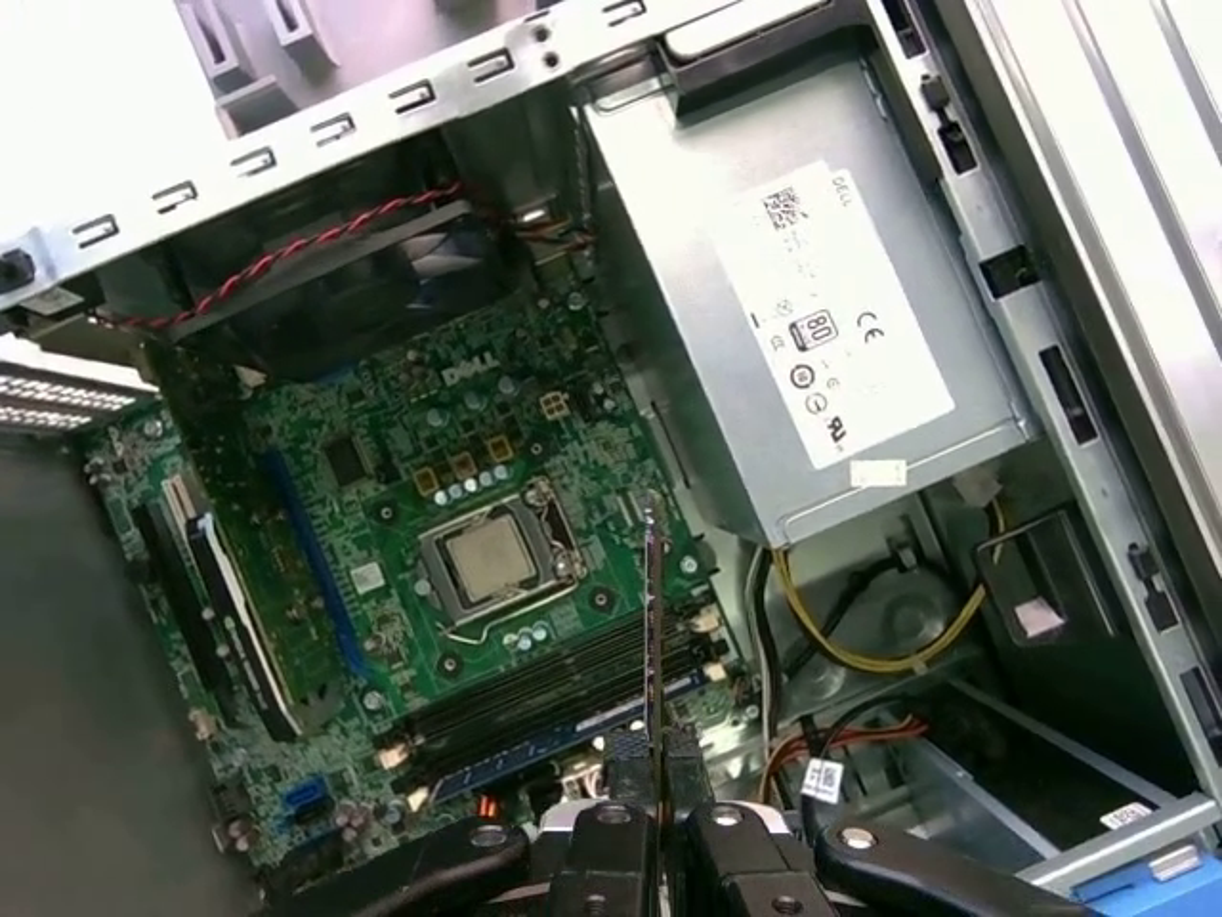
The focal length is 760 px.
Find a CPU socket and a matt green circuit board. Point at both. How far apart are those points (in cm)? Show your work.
CPU socket: pixel (503, 558), depth ~ 34.1 cm
Matt green circuit board: pixel (426, 511), depth ~ 34.7 cm
Offset in the image plane ~ 4.1 cm
Depth offset = 34.7 - 34.1 = 0.6 cm
Straight-line distance = sqrt(offset in the image plane**2 + depth offset**2) = sqrt(4.1**2 + 0.6**2) = 4.1 cm
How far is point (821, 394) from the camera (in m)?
0.208
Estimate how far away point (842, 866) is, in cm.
9.8
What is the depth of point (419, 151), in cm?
20.9
